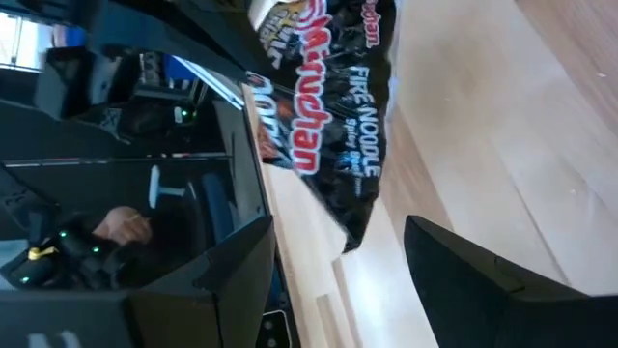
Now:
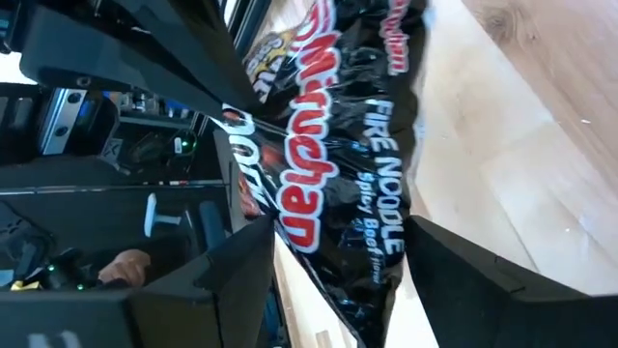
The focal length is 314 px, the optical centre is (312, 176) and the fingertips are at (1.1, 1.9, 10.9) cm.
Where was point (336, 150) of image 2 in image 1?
[330, 103]
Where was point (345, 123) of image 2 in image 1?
[335, 84]
